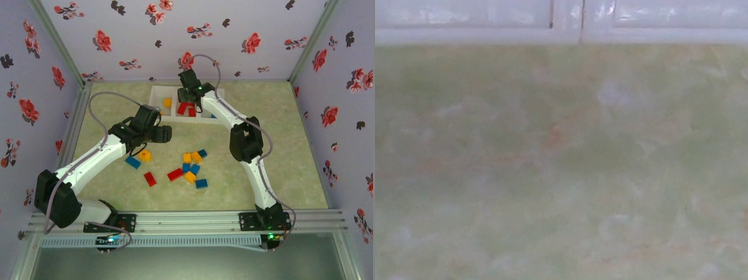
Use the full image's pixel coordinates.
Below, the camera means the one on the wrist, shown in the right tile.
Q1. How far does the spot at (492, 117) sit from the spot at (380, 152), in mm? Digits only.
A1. 62

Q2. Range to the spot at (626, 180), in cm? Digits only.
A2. 27.6

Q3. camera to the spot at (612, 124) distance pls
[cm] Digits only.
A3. 28.6

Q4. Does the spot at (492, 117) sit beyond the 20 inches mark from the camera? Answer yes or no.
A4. no

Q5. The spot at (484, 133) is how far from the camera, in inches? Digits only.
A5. 10.8

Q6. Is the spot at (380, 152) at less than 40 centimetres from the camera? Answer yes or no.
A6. yes

